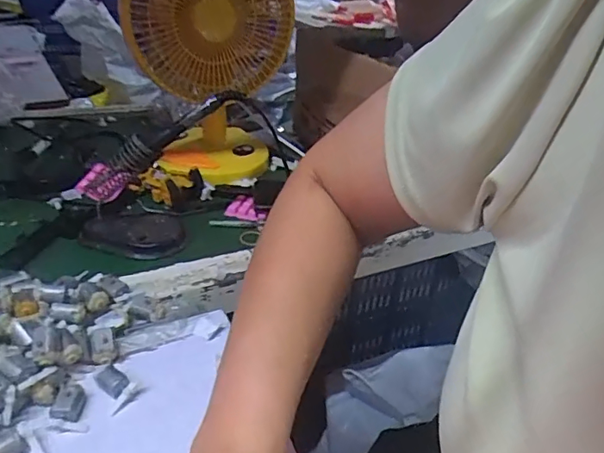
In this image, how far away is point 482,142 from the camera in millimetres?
247

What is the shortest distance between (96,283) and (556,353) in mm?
402

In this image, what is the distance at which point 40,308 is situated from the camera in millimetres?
434

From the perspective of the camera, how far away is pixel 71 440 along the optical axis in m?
0.372

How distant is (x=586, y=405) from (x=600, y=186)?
0.280ft

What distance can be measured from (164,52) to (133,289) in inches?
11.93

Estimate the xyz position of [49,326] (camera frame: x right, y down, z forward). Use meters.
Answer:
(-0.196, 0.078, 0.400)

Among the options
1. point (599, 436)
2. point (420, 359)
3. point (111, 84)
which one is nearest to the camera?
point (599, 436)

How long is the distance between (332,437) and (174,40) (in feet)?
2.160

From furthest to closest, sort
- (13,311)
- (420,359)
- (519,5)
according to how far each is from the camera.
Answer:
(420,359)
(13,311)
(519,5)

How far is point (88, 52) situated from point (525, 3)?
8.012 feet

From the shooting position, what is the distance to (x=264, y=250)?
1.201ft

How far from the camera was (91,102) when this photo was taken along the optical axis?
214.3 centimetres

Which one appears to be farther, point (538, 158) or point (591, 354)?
point (538, 158)

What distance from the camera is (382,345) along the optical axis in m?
1.243

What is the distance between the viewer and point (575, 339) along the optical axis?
0.641 ft

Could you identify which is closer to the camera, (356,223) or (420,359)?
(356,223)

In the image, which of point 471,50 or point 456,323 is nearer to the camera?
point 471,50

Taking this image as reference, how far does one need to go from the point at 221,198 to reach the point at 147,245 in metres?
0.154

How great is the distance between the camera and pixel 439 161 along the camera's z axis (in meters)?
0.263

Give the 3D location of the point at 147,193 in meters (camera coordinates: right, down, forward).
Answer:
(-0.205, -0.044, 0.681)

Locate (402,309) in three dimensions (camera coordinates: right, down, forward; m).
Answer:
(0.243, 0.200, 1.220)

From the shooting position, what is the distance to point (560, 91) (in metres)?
0.215
